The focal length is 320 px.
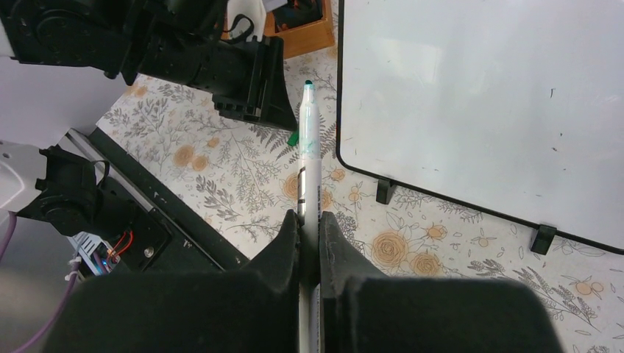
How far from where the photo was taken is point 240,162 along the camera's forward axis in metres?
0.476

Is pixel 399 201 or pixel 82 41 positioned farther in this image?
pixel 399 201

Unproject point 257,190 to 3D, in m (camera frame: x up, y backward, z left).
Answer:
(-0.015, -0.445, 0.081)

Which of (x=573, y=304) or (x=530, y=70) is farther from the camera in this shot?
(x=573, y=304)

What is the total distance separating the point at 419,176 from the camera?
0.342 meters

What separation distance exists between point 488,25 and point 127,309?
29.3 cm

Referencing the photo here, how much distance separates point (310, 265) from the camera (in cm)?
10.0

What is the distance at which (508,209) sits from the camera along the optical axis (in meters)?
0.305

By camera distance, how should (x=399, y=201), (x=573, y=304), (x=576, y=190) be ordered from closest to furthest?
1. (x=576, y=190)
2. (x=573, y=304)
3. (x=399, y=201)

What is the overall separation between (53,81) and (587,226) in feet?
2.731

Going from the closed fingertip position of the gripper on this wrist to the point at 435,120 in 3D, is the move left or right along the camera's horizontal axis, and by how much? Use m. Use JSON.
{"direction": "right", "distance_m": 0.115}

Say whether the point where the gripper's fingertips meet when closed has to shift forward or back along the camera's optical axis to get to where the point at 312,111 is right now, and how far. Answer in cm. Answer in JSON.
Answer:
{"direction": "back", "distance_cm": 2.2}

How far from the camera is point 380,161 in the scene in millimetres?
361

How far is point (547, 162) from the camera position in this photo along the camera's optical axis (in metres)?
0.267

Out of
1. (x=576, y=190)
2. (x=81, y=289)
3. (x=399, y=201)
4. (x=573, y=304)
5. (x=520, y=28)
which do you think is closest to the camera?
(x=81, y=289)

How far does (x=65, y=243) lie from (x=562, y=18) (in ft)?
2.266

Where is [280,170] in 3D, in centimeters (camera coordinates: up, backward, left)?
(1.3, -44.8, 4.8)

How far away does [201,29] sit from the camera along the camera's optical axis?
10.88 inches

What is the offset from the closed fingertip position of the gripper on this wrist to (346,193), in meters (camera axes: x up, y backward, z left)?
(0.001, -0.253, -0.041)

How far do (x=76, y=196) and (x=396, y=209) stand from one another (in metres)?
0.382

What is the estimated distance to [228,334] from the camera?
1.19 inches

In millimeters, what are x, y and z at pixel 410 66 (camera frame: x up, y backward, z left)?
(104, -291, -88)

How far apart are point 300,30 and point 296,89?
8.9cm

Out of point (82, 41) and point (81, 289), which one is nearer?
point (81, 289)

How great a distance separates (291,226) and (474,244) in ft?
0.928

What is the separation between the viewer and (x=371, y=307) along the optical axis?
0.105ft

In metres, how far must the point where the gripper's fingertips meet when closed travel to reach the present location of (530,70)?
0.216
